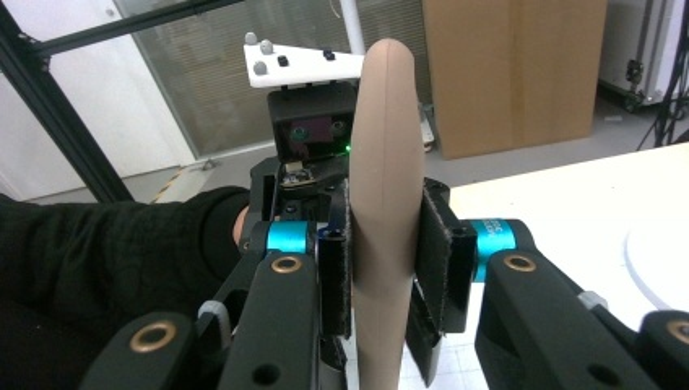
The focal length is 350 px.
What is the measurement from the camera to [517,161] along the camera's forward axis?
5.740ft

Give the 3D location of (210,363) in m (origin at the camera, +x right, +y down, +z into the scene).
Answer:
(-0.024, 0.030, 0.062)

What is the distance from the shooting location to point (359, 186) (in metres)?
0.086

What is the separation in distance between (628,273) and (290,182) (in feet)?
1.196

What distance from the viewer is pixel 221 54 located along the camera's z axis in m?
2.353

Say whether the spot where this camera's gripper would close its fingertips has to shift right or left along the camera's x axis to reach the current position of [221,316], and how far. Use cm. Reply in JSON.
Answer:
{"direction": "left", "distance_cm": 3.3}

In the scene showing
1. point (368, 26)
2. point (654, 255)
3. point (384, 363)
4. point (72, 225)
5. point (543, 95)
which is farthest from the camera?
point (368, 26)

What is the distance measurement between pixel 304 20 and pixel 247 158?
1.022 meters

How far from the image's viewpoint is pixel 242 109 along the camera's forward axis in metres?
2.548

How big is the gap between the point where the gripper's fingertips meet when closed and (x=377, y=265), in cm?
2.3

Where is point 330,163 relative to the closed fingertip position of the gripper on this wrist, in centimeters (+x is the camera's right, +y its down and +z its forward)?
(-1.6, -2.4, 8.1)

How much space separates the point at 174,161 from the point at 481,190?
272.2 centimetres

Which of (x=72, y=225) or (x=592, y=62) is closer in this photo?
(x=72, y=225)

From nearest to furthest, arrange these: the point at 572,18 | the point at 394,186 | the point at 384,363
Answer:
the point at 394,186, the point at 384,363, the point at 572,18

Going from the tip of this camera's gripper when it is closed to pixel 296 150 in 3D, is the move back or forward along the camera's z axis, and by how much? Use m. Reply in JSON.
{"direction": "forward", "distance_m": 0.074}

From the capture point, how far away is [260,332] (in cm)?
5.4

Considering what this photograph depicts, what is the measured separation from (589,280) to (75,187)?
3385 millimetres

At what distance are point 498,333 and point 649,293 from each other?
362 mm

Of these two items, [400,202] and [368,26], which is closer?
[400,202]

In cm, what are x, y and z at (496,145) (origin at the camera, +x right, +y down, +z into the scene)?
(78.1, -25.1, 180.8)

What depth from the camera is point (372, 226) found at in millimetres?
89

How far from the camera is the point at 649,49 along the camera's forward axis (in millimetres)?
1677

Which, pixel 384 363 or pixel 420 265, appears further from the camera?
pixel 384 363

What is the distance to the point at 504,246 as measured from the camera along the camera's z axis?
8.1 cm

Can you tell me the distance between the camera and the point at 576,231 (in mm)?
414

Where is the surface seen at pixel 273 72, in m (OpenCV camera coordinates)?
(-0.034, -0.059, 0.170)

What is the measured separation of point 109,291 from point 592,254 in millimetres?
514
